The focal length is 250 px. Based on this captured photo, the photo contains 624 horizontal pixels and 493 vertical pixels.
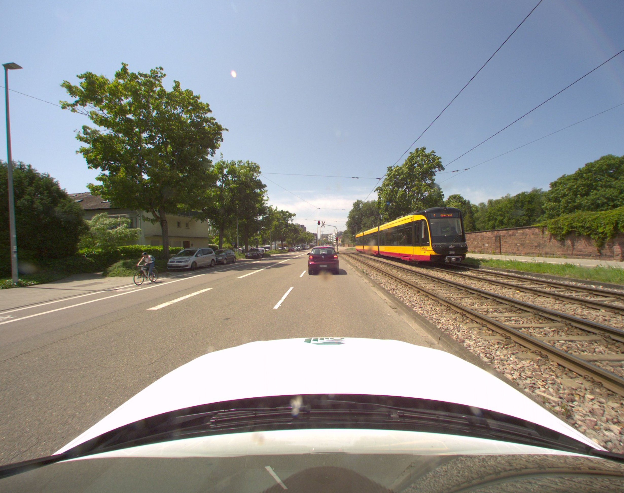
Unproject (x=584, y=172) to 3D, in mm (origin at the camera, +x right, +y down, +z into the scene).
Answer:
(56613, -15090, 48826)

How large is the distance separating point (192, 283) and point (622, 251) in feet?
66.2

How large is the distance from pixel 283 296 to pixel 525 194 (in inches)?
3813

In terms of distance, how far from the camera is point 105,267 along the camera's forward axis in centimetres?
1879

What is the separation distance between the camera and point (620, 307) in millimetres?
4800

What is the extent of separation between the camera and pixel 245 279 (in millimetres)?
11277

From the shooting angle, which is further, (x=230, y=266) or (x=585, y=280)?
(x=230, y=266)

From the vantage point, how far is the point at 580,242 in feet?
43.5

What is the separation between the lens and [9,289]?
11269mm

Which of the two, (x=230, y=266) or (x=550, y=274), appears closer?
(x=550, y=274)

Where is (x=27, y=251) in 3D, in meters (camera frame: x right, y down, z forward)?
(-15.51, 0.25, 14.04)

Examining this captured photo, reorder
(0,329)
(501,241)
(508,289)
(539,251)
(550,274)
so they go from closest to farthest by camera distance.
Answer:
(0,329) → (508,289) → (550,274) → (539,251) → (501,241)

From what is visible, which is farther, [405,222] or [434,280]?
[405,222]

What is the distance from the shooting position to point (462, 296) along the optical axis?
6930 millimetres

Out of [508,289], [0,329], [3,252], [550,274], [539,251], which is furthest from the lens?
[539,251]

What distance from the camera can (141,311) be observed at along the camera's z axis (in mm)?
6029

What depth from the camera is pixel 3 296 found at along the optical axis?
9.96 meters

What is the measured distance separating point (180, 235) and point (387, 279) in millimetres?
32515

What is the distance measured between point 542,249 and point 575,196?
51.5 meters

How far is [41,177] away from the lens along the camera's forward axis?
50.5 ft

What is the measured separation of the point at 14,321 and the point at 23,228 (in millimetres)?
11387

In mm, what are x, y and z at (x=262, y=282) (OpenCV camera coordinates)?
(-2070, 1476, 10398)

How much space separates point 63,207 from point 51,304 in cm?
1005
